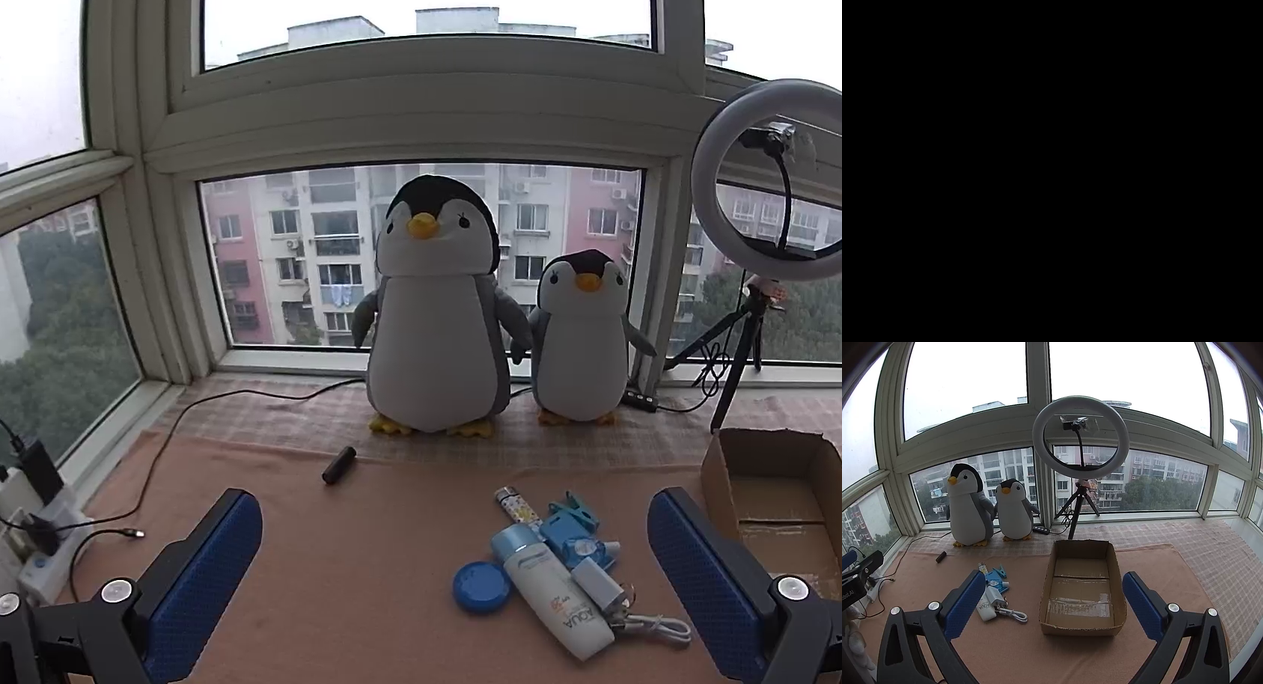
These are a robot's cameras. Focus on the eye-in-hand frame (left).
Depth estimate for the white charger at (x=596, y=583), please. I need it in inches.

about 11.3in

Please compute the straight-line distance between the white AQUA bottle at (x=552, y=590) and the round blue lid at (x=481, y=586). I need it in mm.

about 55mm

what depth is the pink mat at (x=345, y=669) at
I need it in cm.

about 27.8cm

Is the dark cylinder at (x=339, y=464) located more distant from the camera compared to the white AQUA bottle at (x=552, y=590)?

yes

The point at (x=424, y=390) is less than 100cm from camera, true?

yes

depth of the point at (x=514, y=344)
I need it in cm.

about 50.2cm

